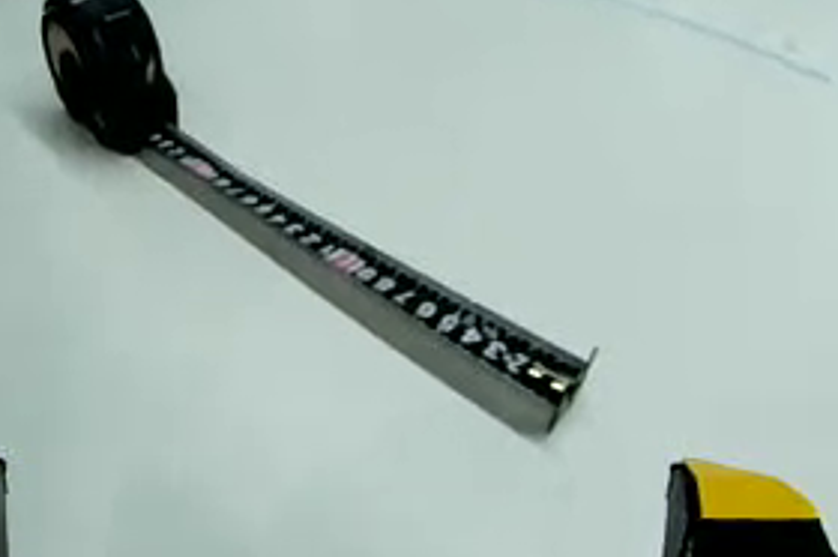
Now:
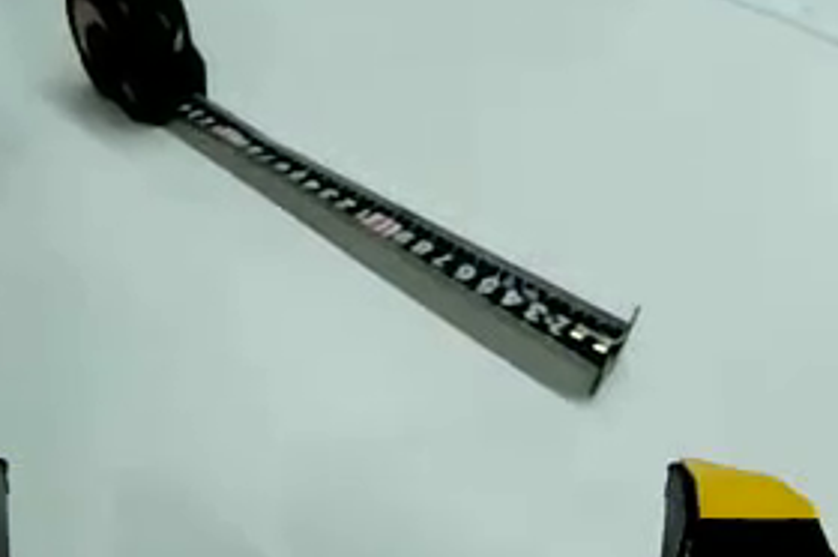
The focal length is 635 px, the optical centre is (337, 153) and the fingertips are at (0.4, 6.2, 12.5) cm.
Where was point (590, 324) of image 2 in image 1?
[548, 362]
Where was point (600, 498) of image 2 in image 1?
[560, 529]
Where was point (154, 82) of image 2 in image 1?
[125, 113]
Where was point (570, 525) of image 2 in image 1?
out of view
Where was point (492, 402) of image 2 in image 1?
[451, 436]
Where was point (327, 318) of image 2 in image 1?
[289, 352]
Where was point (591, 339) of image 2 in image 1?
[548, 378]
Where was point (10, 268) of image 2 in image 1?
out of view
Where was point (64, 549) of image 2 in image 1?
out of view
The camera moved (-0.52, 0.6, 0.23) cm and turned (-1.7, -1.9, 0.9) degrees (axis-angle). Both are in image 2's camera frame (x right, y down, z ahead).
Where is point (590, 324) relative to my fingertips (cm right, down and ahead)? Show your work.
In image 1: (548, 362)
Lens distortion: too large to triangulate
Depth ≈ 19.0 cm
Right of the camera ≈ 8.2 cm
Down from the camera ≈ 5.5 cm
Offset = (right, down, depth) − fingertips = (8.2, 5.5, 19.0) − (0.4, 6.2, 12.5) = (7.8, -0.7, 6.5) cm
Between the fingers? no
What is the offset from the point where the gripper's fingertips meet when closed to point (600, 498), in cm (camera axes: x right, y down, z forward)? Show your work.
In image 1: (560, 529)
Lens distortion: too large to triangulate
Depth ≈ 14.9 cm
Right of the camera ≈ 7.4 cm
Down from the camera ≈ 9.7 cm
Offset = (right, down, depth) − fingertips = (7.4, 9.7, 14.9) − (0.4, 6.2, 12.5) = (7.0, 3.5, 2.4) cm
Between the fingers? no
